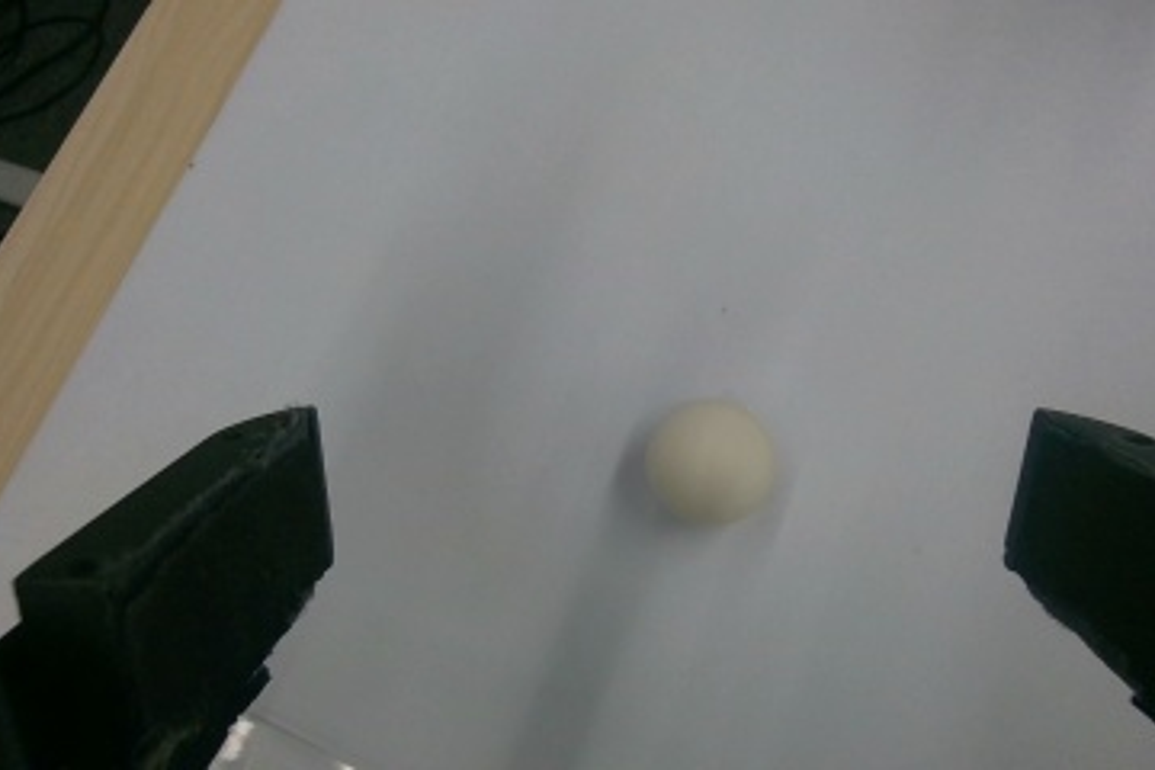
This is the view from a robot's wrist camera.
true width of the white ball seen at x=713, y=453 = 4 centimetres
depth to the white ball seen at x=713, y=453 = 20 centimetres
